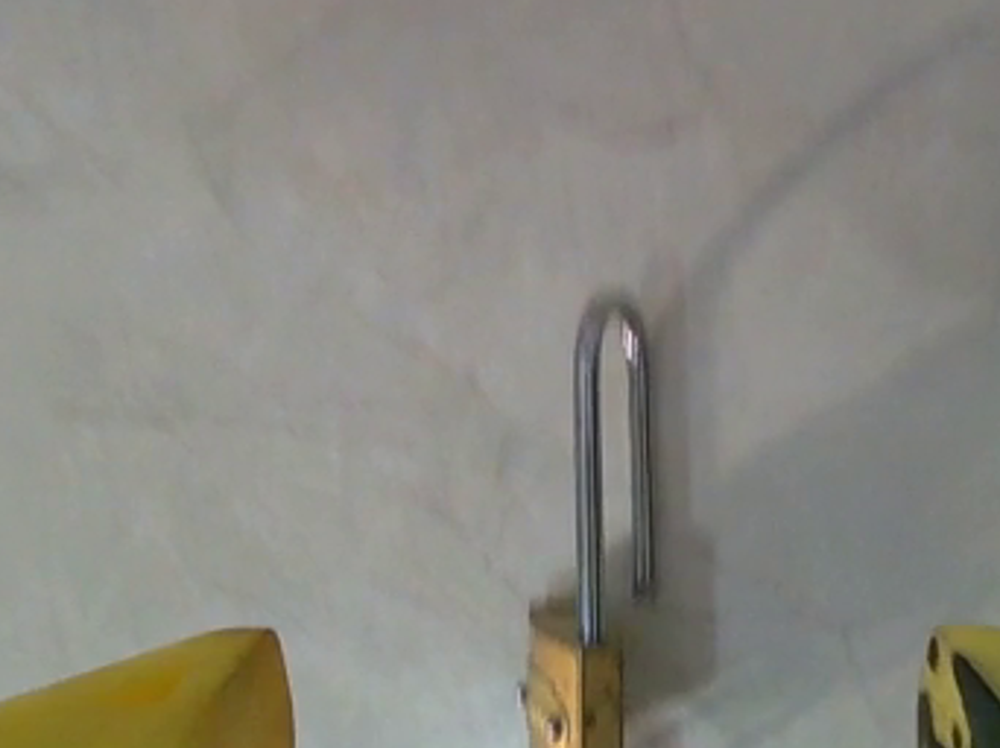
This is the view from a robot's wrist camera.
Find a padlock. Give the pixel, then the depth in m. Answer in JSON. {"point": [583, 705], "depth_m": 0.17}
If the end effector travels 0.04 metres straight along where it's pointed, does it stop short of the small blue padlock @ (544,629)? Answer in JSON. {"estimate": null}
